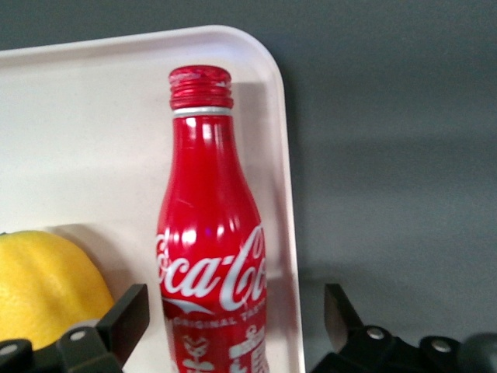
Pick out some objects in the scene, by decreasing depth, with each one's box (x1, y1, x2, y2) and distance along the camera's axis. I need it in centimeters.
- white tray: [0, 26, 304, 373]; 17.0 cm
- yellow lemon: [0, 231, 113, 350]; 14.0 cm
- red Coca-Cola bottle: [156, 65, 269, 373]; 12.1 cm

